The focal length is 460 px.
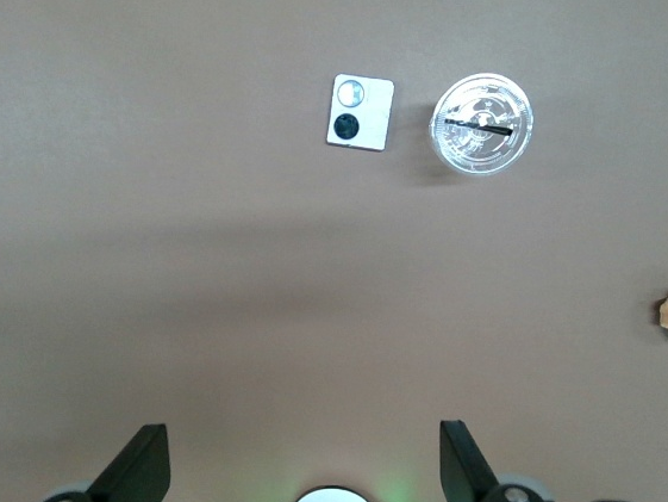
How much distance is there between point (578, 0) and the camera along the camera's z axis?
54.8 cm

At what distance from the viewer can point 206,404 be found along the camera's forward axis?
715 mm

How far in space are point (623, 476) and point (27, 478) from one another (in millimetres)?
968

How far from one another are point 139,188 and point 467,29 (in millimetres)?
476

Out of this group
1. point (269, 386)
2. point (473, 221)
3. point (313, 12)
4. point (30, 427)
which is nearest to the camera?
point (313, 12)

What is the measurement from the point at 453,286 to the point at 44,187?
1.942 ft

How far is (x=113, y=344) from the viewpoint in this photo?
0.70m

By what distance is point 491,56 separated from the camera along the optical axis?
569 mm

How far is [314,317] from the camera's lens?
0.67 meters

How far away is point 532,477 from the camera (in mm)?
700

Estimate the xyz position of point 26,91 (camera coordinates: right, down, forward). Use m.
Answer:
(-0.414, -0.215, 0.621)

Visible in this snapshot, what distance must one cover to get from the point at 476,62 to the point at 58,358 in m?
0.74

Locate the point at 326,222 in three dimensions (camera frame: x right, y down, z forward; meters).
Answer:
(-0.010, -0.039, 0.633)

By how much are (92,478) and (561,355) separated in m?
0.78

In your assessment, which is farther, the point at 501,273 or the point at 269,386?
the point at 269,386

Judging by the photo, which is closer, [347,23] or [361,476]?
[347,23]

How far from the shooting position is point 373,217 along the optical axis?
24.67 inches

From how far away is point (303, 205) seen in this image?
0.63m

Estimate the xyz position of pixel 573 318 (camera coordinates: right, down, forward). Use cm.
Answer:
(33.5, 9.5, 63.7)

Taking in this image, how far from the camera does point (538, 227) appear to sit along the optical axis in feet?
2.01

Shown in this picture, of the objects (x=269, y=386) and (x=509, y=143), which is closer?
(x=509, y=143)

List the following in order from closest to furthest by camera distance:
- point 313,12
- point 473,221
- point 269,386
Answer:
point 313,12 < point 473,221 < point 269,386

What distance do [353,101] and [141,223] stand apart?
339 mm
